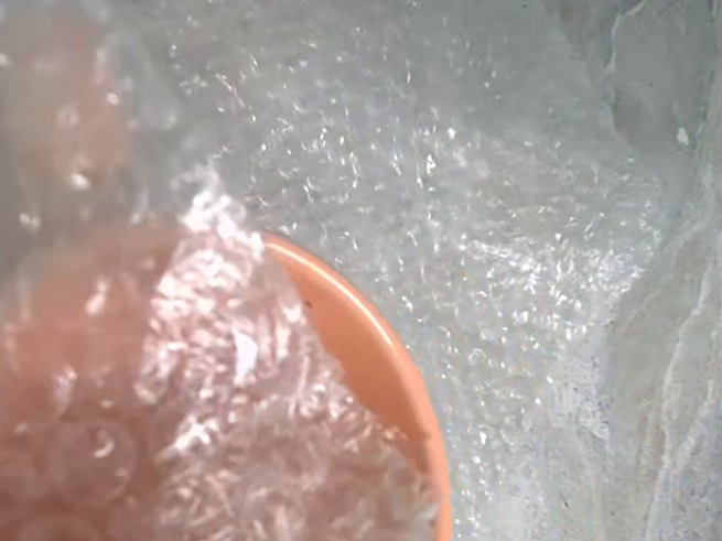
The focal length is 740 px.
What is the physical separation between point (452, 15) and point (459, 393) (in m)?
0.125

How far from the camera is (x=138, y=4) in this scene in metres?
0.210

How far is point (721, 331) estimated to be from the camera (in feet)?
1.207

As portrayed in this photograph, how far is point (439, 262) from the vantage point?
0.868 ft

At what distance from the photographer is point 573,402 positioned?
0.299 metres

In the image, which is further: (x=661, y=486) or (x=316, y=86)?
(x=661, y=486)

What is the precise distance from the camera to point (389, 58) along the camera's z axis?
0.261 meters

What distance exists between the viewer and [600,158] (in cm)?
32.3

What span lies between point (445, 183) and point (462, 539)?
119 millimetres

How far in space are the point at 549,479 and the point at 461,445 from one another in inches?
1.94

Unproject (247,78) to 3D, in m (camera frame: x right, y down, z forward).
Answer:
(-0.034, -0.051, 0.228)

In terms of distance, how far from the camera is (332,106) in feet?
0.803

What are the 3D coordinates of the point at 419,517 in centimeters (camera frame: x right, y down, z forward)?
(0.9, 3.5, 10.8)

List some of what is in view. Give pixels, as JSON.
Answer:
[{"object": "bubble wrap", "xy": [195, 518]}]

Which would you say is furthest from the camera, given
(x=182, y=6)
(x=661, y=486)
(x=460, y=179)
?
(x=661, y=486)

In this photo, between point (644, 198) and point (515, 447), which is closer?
point (515, 447)

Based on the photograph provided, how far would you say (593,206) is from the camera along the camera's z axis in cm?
31.8

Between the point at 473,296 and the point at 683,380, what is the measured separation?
0.136 m
